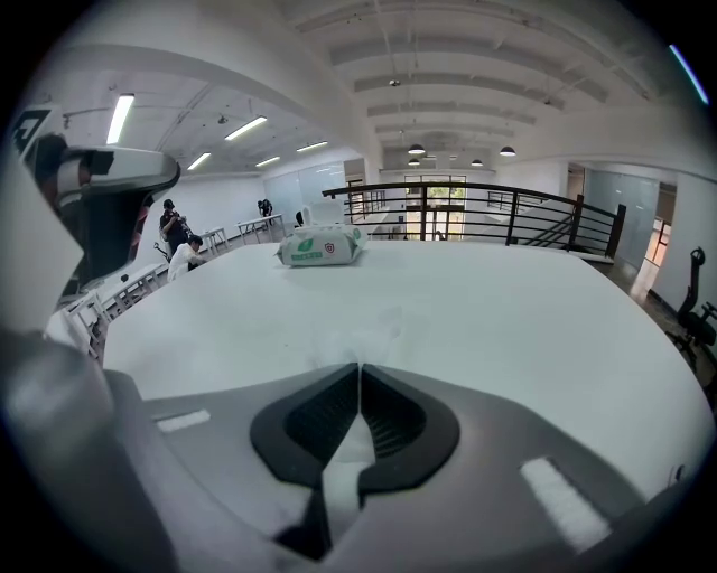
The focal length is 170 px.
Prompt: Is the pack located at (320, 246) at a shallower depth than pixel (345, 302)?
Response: nope

